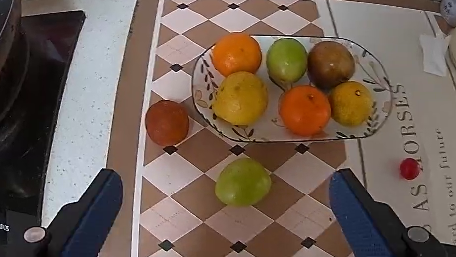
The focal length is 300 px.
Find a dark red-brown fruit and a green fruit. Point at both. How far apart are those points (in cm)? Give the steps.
Dark red-brown fruit: at (167, 122), depth ≈ 33.9 cm
Green fruit: at (243, 181), depth ≈ 30.9 cm
Difference in the image plane ≈ 10.3 cm
Depth difference = 33.9 − 30.9 = 3.0 cm
Distance = √(difference in the image plane² + depth difference²) = √(10.3² + 3.0²) = 10.7 cm
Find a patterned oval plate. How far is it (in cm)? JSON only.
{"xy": [382, 105], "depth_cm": 38.2}
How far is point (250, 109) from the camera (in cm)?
33.8
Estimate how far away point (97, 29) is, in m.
0.47
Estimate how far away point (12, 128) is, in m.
0.37
